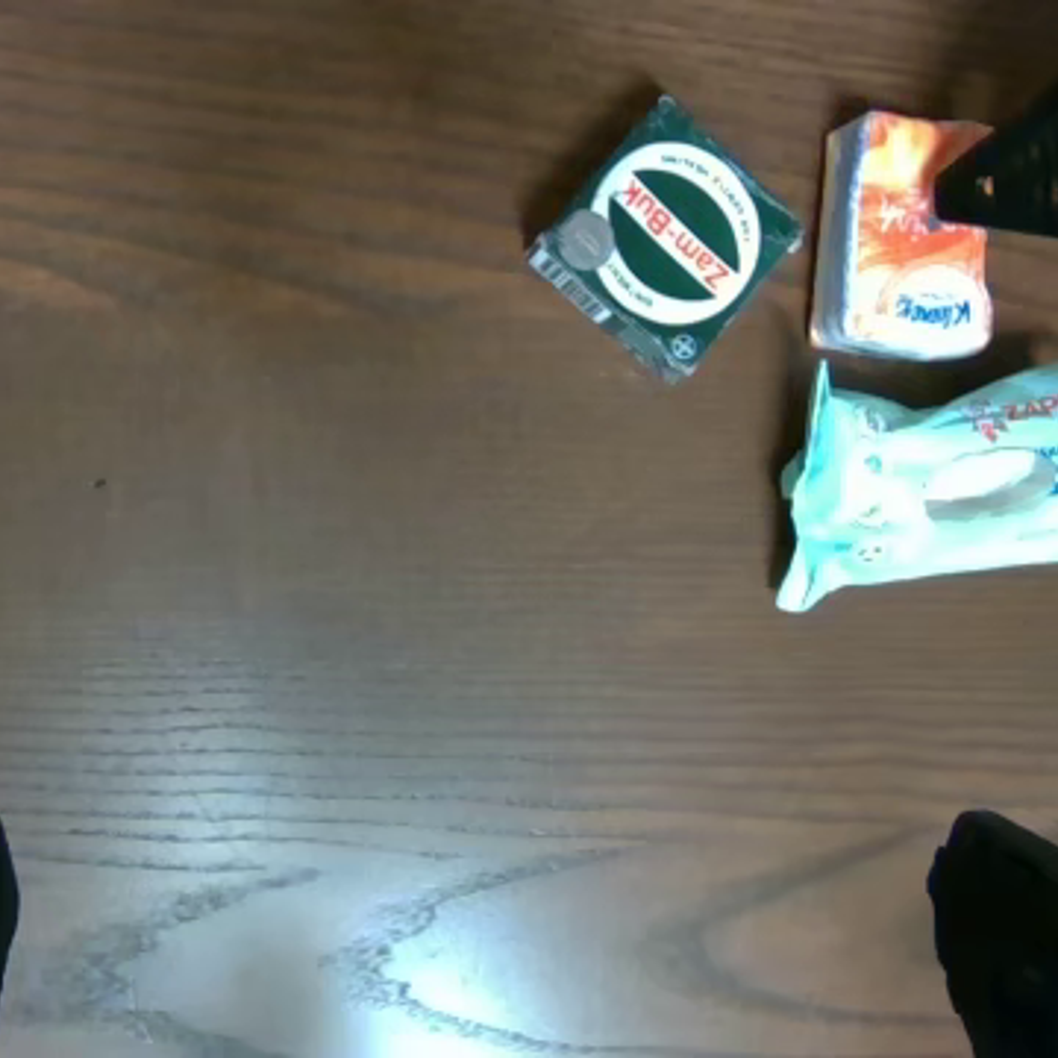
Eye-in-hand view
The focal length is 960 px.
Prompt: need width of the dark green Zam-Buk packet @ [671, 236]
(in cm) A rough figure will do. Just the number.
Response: 6

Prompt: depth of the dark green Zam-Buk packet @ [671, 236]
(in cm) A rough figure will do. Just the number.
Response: 30

